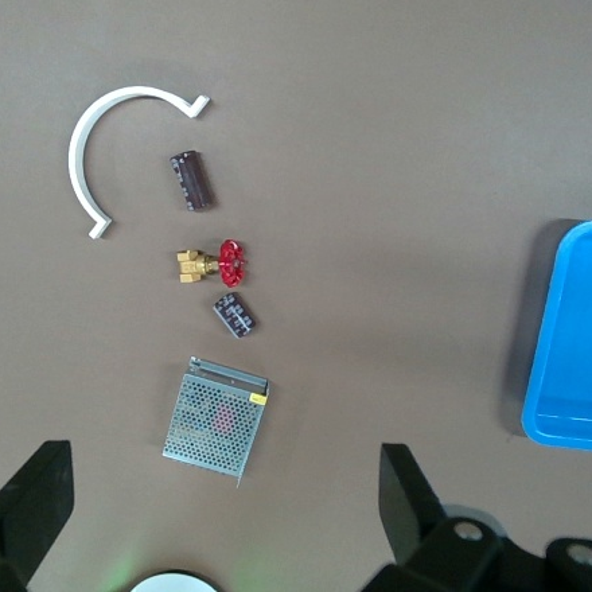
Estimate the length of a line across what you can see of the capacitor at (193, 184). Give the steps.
Physical size ≈ 6.4 cm
Edges: (183, 152), (202, 209)
Size in pixels = √((202 - 183)² + (209 - 152)²) = 60 px
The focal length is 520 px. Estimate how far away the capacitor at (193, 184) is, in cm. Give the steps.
Distance = focal length × physical size / size in pixels = 520 × 6.4 / 60 = 55.5 cm
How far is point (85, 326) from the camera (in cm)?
62.7
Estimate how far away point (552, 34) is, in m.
0.54
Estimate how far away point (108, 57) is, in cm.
56.5
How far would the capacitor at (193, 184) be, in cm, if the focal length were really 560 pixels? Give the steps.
Distance = focal length × physical size / size in pixels = 560 × 6.4 / 60 = 59.7 cm
